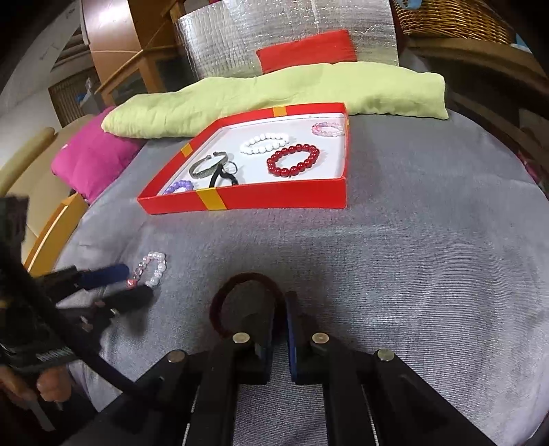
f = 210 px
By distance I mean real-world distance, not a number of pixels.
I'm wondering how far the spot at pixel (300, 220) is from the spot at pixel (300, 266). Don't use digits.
two inches

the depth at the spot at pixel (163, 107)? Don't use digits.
fifteen inches

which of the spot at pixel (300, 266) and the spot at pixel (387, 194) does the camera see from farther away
the spot at pixel (387, 194)

